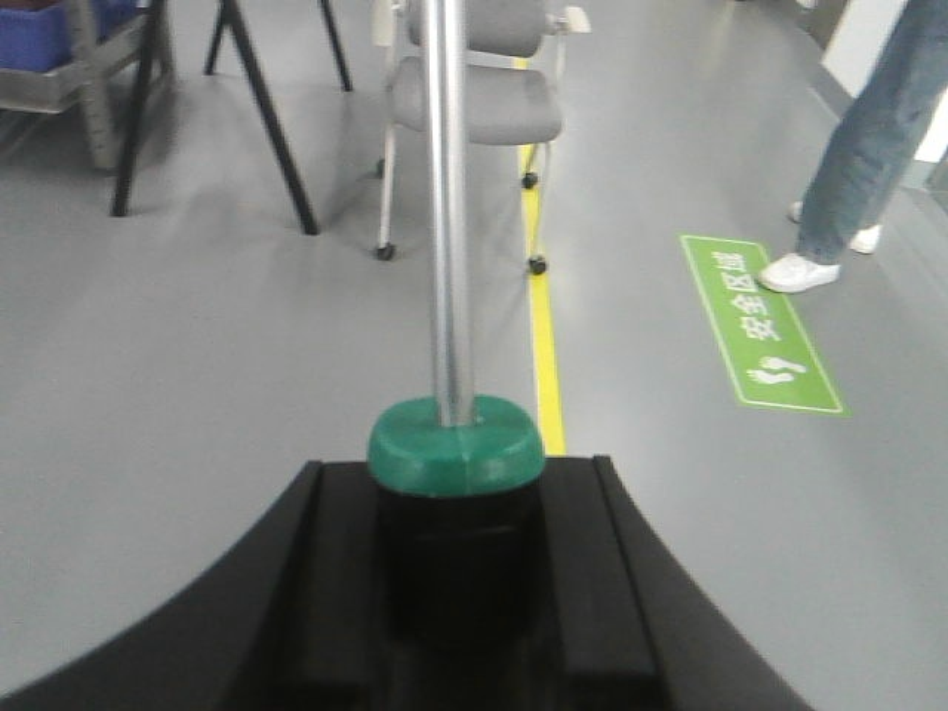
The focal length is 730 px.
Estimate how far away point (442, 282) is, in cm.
9.8
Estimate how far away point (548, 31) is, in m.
2.034
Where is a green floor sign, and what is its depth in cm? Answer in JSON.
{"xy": [762, 319], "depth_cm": 207.6}
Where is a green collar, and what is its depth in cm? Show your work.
Location: (455, 445)
Opposite edges: (367, 449), (540, 445)
Size in the image = sqrt((540 - 367)^2 + (449 - 445)^2) = 173 px
Physical size ≈ 2.5 cm
Distance = focal length * physical size / size in the image = 730 * 2.5 / 173 = 10.5 cm
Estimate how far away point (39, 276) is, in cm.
184.0
